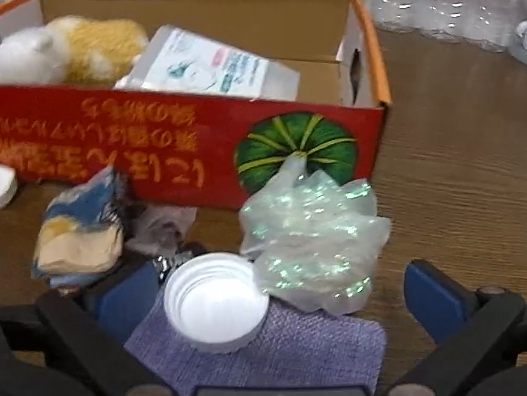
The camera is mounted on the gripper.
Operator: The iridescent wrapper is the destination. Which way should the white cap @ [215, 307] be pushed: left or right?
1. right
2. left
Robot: 1. right
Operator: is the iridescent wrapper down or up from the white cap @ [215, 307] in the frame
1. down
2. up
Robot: 2. up
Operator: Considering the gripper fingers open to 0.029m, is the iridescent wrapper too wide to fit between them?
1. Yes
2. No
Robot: 1. Yes
